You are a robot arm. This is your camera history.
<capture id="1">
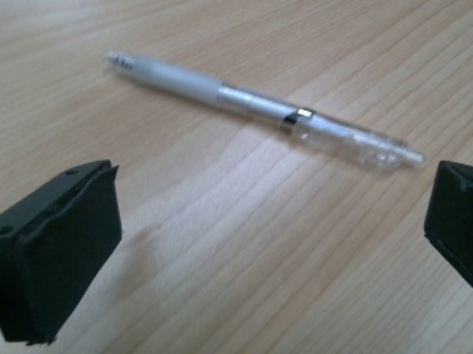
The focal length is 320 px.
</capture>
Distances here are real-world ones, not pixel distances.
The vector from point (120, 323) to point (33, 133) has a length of 8 centimeters.
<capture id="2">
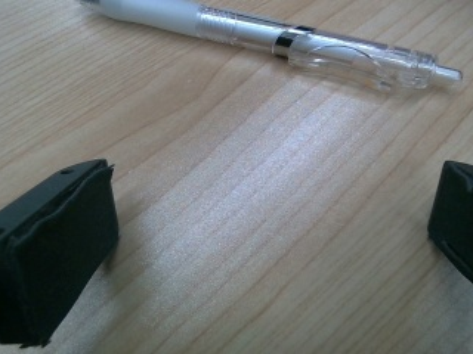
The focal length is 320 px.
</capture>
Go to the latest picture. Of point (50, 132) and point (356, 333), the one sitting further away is point (50, 132).
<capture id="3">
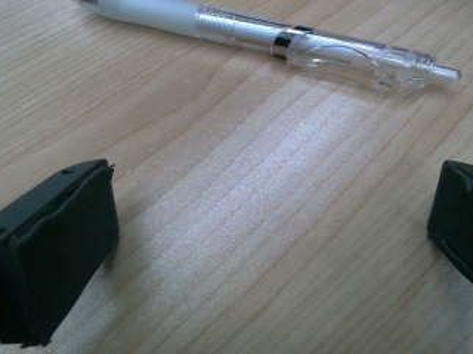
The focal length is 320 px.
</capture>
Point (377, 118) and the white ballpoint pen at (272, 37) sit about 5 centimeters from each other.
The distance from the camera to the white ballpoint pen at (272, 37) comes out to 11 centimeters.
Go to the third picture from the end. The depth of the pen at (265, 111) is 14 centimeters.
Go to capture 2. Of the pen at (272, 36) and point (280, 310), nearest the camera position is point (280, 310).
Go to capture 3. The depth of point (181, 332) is 9 centimeters.
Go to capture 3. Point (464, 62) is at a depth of 12 centimeters.
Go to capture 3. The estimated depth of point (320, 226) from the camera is 10 centimeters.
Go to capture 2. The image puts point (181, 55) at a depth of 12 centimeters.
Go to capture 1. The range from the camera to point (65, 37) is 15 centimeters.
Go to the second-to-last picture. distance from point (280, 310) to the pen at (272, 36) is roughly 9 centimeters
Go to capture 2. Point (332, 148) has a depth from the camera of 11 centimeters.
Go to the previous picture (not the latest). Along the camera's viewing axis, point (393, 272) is 9 centimeters out.
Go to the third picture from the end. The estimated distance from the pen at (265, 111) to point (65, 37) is 10 centimeters.
